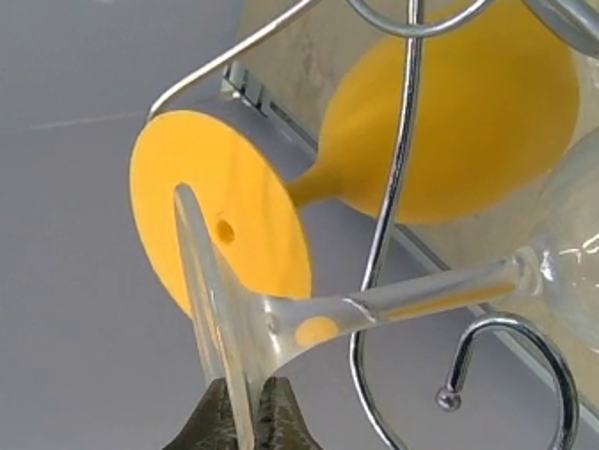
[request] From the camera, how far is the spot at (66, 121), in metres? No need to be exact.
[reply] 0.68 m.
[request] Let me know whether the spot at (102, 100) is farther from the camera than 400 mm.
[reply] Yes.
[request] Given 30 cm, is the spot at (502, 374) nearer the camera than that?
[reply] No.
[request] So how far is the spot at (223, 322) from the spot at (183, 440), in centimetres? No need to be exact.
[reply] 4 cm.
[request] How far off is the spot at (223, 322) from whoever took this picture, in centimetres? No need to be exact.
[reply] 14 cm.
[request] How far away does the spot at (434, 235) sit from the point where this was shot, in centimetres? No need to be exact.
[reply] 59 cm.
